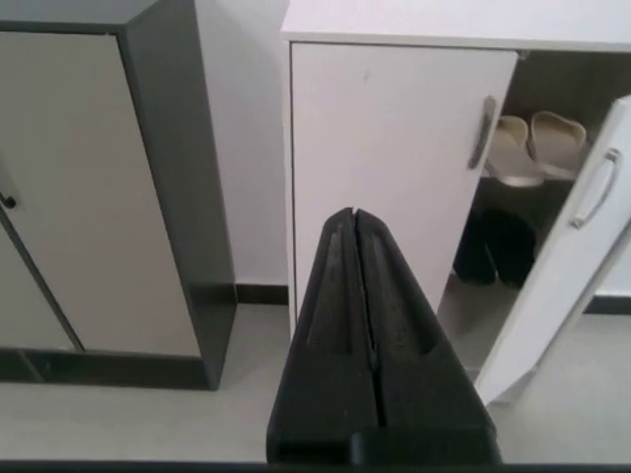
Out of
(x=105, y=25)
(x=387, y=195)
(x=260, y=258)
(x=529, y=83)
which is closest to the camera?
(x=105, y=25)

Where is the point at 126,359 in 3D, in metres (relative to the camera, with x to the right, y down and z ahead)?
(-0.366, 0.237, 0.846)

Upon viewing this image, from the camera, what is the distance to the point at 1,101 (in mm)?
500

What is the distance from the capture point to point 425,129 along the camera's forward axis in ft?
1.635

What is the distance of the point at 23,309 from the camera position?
75.6cm

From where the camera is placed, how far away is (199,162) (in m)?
0.716

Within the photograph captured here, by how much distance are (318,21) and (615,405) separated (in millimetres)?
980

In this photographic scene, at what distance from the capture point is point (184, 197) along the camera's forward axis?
656 mm

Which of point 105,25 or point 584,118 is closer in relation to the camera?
point 105,25

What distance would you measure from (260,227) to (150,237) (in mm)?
339

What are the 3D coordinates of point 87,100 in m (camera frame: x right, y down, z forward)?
(-0.255, -0.152, 0.492)

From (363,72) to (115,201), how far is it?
0.363 meters

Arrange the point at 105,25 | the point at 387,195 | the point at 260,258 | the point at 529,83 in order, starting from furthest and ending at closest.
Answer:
the point at 260,258 > the point at 529,83 > the point at 387,195 > the point at 105,25

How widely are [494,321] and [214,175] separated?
24.87 inches

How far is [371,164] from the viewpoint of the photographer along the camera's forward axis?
53.2 centimetres

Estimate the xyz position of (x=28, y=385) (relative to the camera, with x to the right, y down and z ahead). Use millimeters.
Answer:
(-605, 314, 920)

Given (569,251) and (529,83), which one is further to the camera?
(529,83)

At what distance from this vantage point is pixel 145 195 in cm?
57.5

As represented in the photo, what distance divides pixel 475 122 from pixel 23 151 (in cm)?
54.2

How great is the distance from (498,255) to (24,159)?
0.719 meters

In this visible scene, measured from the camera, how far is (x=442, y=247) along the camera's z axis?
61.6 centimetres

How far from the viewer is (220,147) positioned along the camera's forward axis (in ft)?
2.689

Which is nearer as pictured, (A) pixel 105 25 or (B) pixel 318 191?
(A) pixel 105 25
